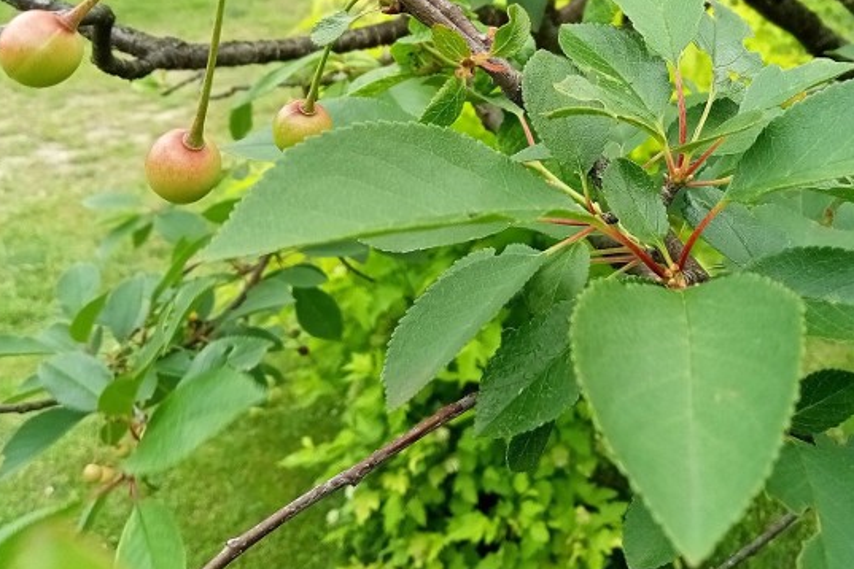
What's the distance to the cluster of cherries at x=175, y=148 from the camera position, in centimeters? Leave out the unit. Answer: 27.2
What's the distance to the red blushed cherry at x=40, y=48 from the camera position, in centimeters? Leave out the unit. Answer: 24.5
